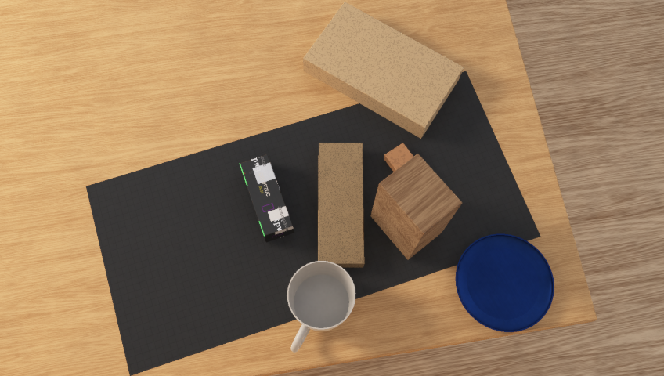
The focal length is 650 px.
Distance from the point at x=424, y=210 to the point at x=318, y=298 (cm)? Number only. 21.6
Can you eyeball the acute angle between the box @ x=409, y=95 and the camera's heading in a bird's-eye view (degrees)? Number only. 60
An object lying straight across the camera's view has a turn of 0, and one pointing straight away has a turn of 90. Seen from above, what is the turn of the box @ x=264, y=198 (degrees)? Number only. 70
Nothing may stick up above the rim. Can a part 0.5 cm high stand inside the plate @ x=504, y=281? Yes
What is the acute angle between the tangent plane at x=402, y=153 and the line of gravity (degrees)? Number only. 90
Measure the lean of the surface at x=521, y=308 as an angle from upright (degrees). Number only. 90
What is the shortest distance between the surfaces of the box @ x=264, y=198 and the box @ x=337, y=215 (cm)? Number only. 3.6
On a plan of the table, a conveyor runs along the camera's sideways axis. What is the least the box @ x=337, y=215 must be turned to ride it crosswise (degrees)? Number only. 3
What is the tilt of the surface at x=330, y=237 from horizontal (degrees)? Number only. 0
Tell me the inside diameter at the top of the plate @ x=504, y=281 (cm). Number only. 13.8
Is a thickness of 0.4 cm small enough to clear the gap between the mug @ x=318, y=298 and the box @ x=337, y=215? Yes
